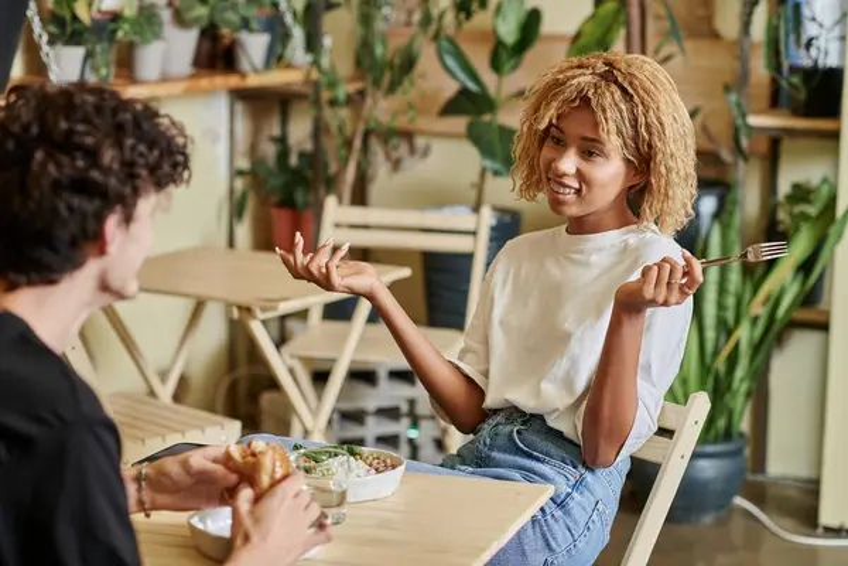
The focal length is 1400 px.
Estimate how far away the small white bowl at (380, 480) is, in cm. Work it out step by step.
Edge pixels: (349, 478), (402, 478)
Real span ≈ 7.2 cm
Span in pixels = 402 - 349 = 53 px
Distance = focal length · real span / span in pixels = 1400 · 7.2 / 53 = 190.2 cm
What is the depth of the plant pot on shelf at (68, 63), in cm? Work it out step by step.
Edge pixels: (68, 45), (68, 82)
Real span ≈ 9.7 cm
Span in pixels = 82 - 45 = 37 px
Distance = focal length · real span / span in pixels = 1400 · 9.7 / 37 = 367.0 cm
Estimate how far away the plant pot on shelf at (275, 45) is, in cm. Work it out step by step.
Edge pixels: (262, 14), (272, 66)
Real span ≈ 17.1 cm
Span in pixels = √((272 - 262)² + (66 - 14)²) = 53 px
Distance = focal length · real span / span in pixels = 1400 · 17.1 / 53 = 451.7 cm
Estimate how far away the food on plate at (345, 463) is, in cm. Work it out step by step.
Edge pixels: (293, 462), (399, 465)
Real span ≈ 15.0 cm
Span in pixels = √((399 - 293)² + (465 - 462)²) = 106 px
Distance = focal length · real span / span in pixels = 1400 · 15.0 / 106 = 198.1 cm
